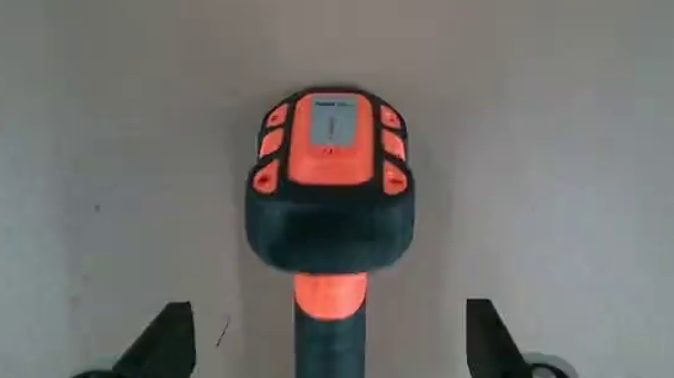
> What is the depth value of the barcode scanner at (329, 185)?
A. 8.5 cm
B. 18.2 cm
B
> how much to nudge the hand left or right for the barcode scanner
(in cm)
Left by 0.3 cm.
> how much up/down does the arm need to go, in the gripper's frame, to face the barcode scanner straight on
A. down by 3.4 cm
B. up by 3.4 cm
B
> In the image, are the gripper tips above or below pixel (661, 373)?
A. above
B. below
A
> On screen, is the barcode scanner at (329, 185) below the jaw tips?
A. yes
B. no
B
